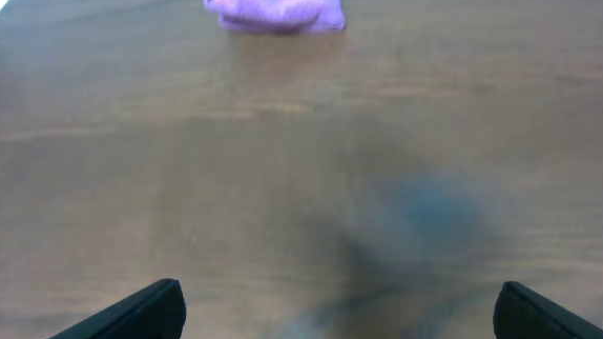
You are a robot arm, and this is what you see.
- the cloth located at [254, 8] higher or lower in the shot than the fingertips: higher
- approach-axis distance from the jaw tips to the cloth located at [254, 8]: 34.3 centimeters
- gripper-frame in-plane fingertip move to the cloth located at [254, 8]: 8.9 centimeters to the left; 7.4 centimeters up
